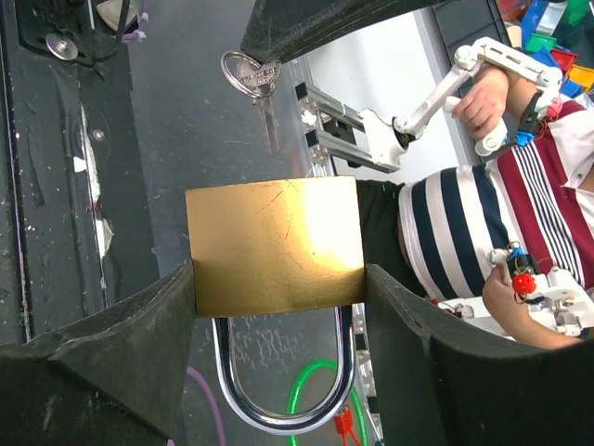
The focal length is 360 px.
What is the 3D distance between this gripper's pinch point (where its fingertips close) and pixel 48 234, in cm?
29.1

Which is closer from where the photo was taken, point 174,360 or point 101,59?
point 174,360

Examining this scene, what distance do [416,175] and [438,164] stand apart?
0.473 feet

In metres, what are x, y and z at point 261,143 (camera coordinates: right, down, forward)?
(-0.066, -0.144, 0.627)

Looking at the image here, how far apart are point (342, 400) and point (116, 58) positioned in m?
0.471

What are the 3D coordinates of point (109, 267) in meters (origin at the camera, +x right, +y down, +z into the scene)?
(-0.192, 0.040, 0.367)

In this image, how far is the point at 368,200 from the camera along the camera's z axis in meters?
1.041

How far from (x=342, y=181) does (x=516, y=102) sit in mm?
780

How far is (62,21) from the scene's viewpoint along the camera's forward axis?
39.0 centimetres

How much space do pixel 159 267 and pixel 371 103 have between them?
229.5 cm

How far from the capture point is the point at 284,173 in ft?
2.168

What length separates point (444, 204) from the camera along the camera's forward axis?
2.956 feet

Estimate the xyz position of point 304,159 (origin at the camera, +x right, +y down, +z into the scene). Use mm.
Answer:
(11, -136, 730)

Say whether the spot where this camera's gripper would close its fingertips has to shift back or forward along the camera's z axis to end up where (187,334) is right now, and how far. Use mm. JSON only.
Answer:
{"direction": "back", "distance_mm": 26}

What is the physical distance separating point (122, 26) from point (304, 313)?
47.2cm

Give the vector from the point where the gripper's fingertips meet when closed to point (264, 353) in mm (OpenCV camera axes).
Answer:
(-42, 156, 354)

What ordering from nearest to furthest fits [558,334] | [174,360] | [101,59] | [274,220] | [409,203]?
[174,360] → [274,220] → [101,59] → [558,334] → [409,203]

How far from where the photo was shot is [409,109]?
7.504 ft

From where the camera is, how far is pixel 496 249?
2.732 ft

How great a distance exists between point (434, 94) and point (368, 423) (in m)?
0.727

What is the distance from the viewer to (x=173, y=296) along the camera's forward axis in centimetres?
10.8

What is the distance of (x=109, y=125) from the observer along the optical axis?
40.8 centimetres

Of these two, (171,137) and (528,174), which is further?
(528,174)

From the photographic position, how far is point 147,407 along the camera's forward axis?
0.089m

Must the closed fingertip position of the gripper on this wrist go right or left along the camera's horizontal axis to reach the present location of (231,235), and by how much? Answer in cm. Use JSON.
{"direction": "left", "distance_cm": 1.9}

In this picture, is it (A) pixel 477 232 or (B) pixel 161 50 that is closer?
(B) pixel 161 50

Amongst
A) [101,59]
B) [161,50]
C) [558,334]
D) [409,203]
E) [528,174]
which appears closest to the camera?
[101,59]
